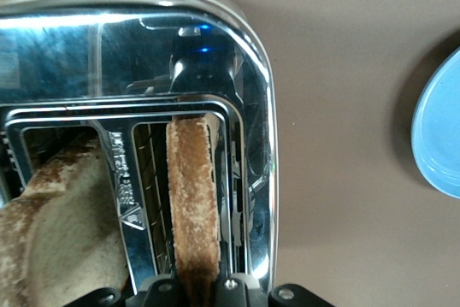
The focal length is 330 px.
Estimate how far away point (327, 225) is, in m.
0.405
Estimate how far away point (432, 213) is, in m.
0.400
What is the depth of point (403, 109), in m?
0.344
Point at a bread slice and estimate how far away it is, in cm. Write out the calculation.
Pixel: (192, 189)
Endpoints: (173, 226), (218, 223)
Apparent size = √((218 − 173)² + (226 − 223)²) = 45 px
Actual size ≈ 1.6 cm
Depth = focal length × actual size ÷ apparent size = 330 × 1.6 ÷ 45 = 11.7 cm
